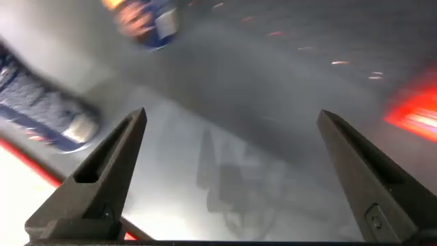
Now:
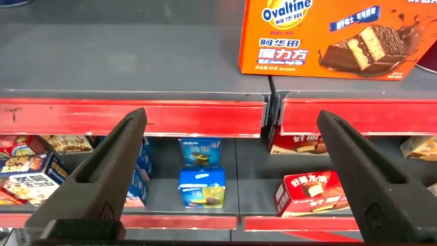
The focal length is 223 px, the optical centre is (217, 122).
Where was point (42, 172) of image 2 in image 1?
hidden
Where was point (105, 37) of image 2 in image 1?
[158, 114]
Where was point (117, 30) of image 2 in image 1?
[169, 107]
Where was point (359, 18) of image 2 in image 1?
hidden
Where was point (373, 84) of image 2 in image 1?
hidden
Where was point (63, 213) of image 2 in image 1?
on the gripper
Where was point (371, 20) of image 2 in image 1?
hidden
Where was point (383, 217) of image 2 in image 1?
on the gripper
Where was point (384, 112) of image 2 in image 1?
out of view
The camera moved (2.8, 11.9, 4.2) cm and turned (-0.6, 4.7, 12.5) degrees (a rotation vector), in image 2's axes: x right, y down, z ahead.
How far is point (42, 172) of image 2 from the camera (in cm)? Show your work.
Match in image 1: hidden, so can't triangulate
Estimated depth ≈ 45.4 cm
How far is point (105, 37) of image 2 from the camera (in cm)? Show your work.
Match in image 1: (158, 114)
Lens distortion: small
Without the rotation = (158, 114) rotated by (0.6, -4.7, -12.5) degrees = (137, 127)
Parallax in y = 127 − 37 = 90 px
Pixels from centre = 127 − 122 = 5 px
Depth = (focal length × move down − pixels from centre × move ahead) ÷ parallax = (223 × 11.9 − 5 × 4.2) ÷ 90 = (2653.7 − 21) ÷ 90 = 2632.7 ÷ 90 = 29.3 cm
